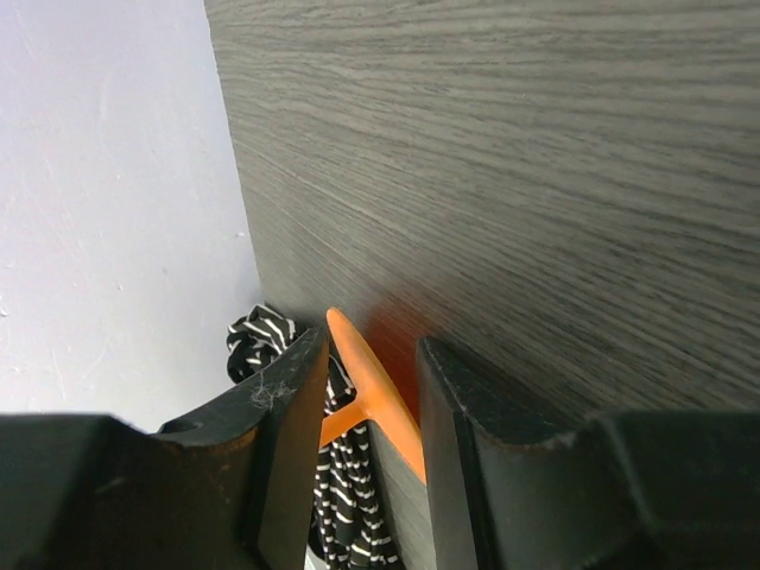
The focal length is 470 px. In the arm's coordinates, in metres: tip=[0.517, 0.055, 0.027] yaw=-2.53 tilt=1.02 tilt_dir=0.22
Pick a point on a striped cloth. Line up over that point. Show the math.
Striped cloth: at (349, 527)
Where the gripper would land: (412, 324)
Gap right in the picture ≈ -0.019 m
Gap up in the picture ≈ -0.130 m
Picture right, in the arm's axes = (cos(yaw), sin(yaw)) = (cos(-2.53), sin(-2.53)) = (-0.819, -0.574)
Picture up, in the arm's axes = (-sin(yaw), cos(yaw)) = (0.574, -0.819)
Move = gap right · picture right + gap up · picture up = -0.019 · (-0.819, -0.574) + (-0.130) · (0.574, -0.819) = (-0.059, 0.117) m
New position = tip + move = (0.517, 0.055) + (-0.059, 0.117) = (0.458, 0.172) m
Distance to move = √((-0.059)² + 0.117²) = 0.131 m
Lined up already (within 0.02 m)? 0.131 ≥ 0.02, so no
